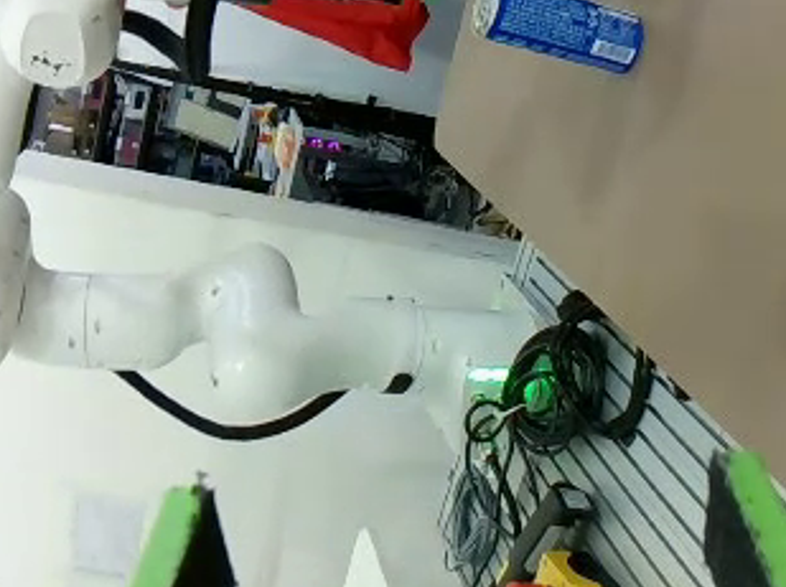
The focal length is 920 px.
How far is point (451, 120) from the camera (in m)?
1.150
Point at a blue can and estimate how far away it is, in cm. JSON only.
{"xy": [517, 11], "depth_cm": 69.4}
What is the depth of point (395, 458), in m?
2.396
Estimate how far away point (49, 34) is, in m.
0.579
